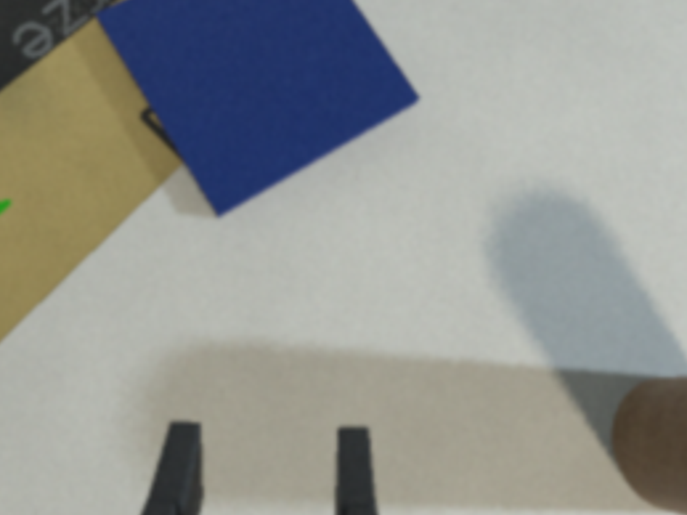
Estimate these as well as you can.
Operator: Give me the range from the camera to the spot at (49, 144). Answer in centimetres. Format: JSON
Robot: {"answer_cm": 25.6}
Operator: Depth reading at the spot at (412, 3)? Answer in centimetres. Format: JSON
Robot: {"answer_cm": 28.8}
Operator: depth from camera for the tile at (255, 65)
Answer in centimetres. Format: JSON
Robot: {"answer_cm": 26.7}
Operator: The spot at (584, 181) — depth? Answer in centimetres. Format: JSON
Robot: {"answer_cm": 28.7}
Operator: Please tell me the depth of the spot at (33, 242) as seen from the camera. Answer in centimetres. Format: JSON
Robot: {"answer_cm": 25.0}
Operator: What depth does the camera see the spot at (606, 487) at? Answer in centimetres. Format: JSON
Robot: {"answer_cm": 26.9}
